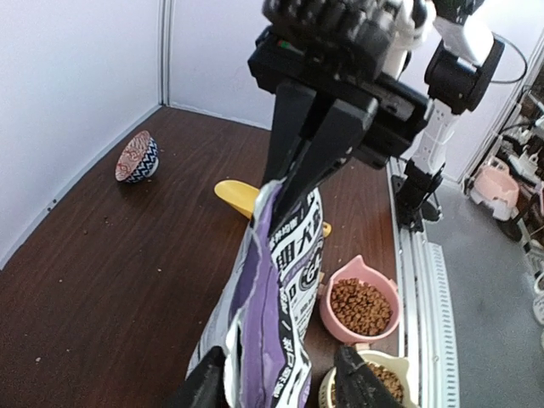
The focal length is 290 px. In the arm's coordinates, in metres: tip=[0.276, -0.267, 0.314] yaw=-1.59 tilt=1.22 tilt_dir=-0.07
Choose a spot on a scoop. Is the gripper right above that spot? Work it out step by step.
Scoop: at (239, 195)
Going straight down, the gripper lands: below the image
Gap right in the image ≈ -0.043 m
Gap up in the image ≈ 0.361 m
Image right, in the arm's axes = (cos(yaw), sin(yaw)) = (cos(-1.59), sin(-1.59)) = (-0.019, -1.000)
Image up, in the arm's axes = (-sin(yaw), cos(yaw)) = (1.000, -0.019)
Move = gap right · image right + gap up · image up = -0.043 · (-0.019, -1.000) + 0.361 · (1.000, -0.019) = (0.362, 0.036) m
New position = tip + move = (0.276, -0.267) + (0.362, 0.036) = (0.638, -0.231) m
Length of the move = √(0.362² + 0.036²) = 0.364 m
Lined up (within 0.02 m)? 0.364 ≥ 0.02, so no
